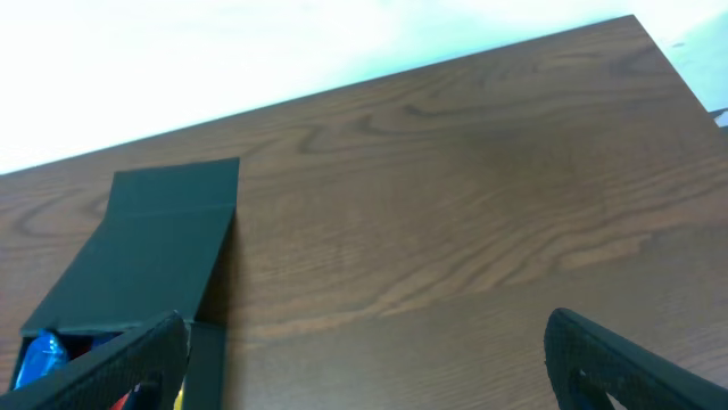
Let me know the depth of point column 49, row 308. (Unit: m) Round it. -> 0.42 m, roughly.
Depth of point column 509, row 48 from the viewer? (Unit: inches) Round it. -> Point column 509, row 48 sits about 23 in away.
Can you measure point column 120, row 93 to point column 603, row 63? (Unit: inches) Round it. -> Just about 28 in.
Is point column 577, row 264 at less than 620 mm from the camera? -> Yes.
